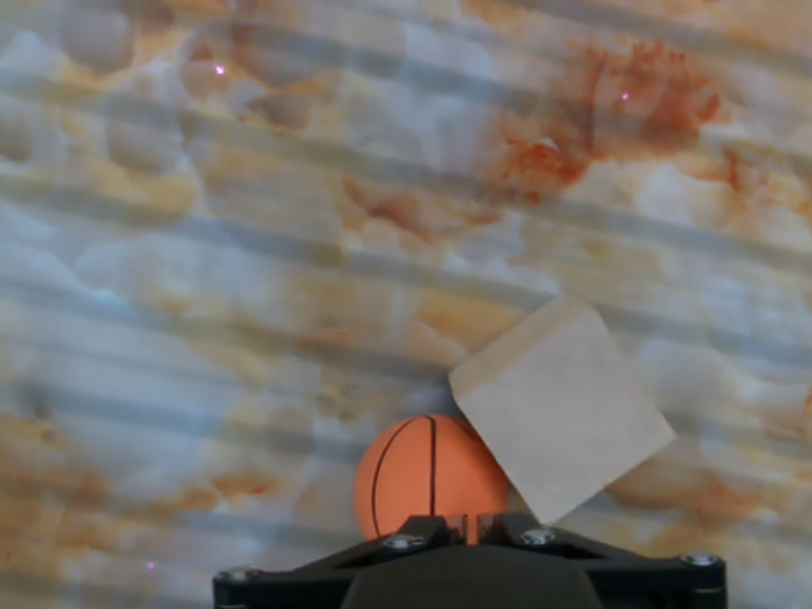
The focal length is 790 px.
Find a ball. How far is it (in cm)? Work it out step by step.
Location: (430, 473)
Opposite edges: (357, 476), (505, 478)
Span in the image = √((505 - 357)² + (478 - 476)²) = 148 px
Actual span ≈ 5.6 cm
Distance = focal length × actual span / span in the image = 790 × 5.6 / 148 = 29.9 cm
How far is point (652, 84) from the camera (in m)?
0.330
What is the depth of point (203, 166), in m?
0.320
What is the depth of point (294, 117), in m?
0.321
